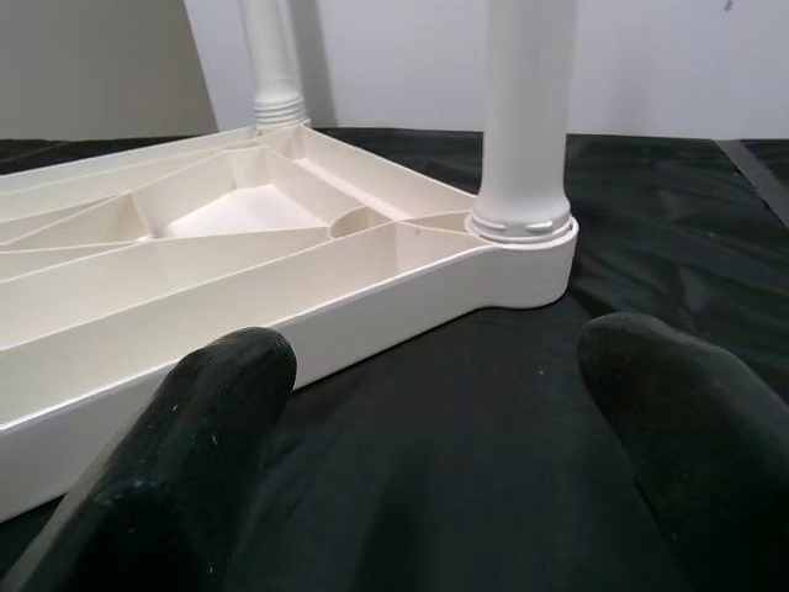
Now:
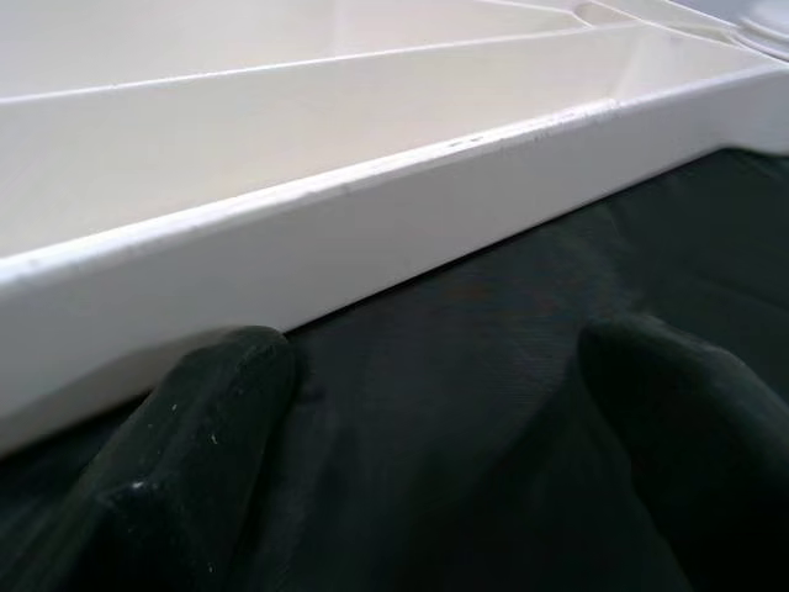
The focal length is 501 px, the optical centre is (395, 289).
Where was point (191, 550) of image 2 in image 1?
on the gripper
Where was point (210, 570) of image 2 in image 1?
on the gripper
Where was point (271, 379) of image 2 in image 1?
on the gripper
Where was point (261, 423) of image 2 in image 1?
on the gripper
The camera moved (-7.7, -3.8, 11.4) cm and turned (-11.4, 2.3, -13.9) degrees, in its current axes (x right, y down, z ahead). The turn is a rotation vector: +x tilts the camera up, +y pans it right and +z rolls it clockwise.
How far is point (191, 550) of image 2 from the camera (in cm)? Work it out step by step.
In image 1: it moves with the camera, so can't triangulate
Depth by eye: about 6.1 cm
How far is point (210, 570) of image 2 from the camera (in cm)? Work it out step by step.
In image 1: it moves with the camera, so can't triangulate
Depth by eye: about 6.6 cm
